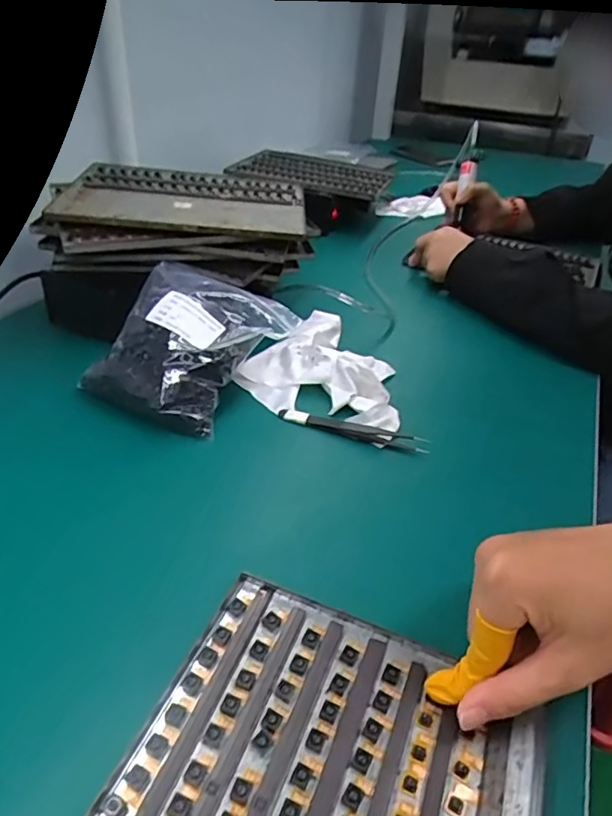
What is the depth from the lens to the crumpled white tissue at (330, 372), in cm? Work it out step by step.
Edge pixels: (232, 375), (390, 396)
Physical size parallel to the image plane ~ 15.2 cm
Size in the image = sqrt((390 - 232)**2 + (396 - 375)**2) = 159 px
Focal length ~ 560 px
Depth = focal length * physical size / size in the image = 560 * 15.2 / 159 = 53.5 cm
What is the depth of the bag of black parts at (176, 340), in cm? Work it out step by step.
Edge pixels: (235, 285), (146, 417)
Physical size parallel to the image plane ~ 14.1 cm
Size in the image = sqrt((235 - 146)**2 + (417 - 285)**2) = 159 px
Depth = focal length * physical size / size in the image = 560 * 14.1 / 159 = 49.7 cm
